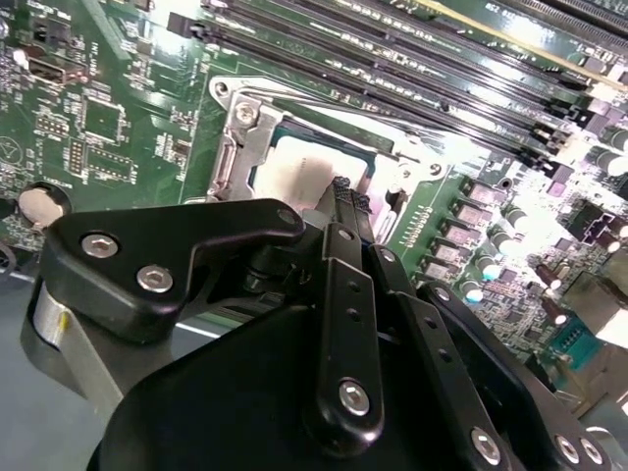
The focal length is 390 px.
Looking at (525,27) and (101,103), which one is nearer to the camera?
(525,27)

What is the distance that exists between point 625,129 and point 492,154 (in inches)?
2.02

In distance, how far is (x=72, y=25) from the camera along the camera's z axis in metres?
0.147

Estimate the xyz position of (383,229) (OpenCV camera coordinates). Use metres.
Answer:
(0.030, -0.002, 0.164)

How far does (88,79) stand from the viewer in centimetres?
15.6

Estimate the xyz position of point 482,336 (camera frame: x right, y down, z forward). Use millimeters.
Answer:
(46, 28, 106)

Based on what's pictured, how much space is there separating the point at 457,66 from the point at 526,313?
0.424 ft

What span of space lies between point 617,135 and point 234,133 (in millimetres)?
154

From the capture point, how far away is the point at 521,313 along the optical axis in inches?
7.81

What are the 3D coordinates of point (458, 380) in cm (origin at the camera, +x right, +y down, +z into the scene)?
(2.9, 2.9, 7.7)

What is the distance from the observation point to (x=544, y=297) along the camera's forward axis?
0.194m

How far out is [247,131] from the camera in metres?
0.157

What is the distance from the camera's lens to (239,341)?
72 mm

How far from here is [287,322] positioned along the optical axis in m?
0.082

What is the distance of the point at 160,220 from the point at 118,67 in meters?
0.102

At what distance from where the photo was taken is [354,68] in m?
0.147

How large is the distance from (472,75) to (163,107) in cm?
12.3

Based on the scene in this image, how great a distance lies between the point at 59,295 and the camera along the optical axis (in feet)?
0.230

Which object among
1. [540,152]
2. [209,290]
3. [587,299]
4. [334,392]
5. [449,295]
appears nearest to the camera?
[334,392]

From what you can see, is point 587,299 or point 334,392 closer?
point 334,392

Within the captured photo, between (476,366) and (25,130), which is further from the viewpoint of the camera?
(25,130)

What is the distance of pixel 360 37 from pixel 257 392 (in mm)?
128

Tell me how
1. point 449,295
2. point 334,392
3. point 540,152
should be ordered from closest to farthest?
point 334,392, point 449,295, point 540,152
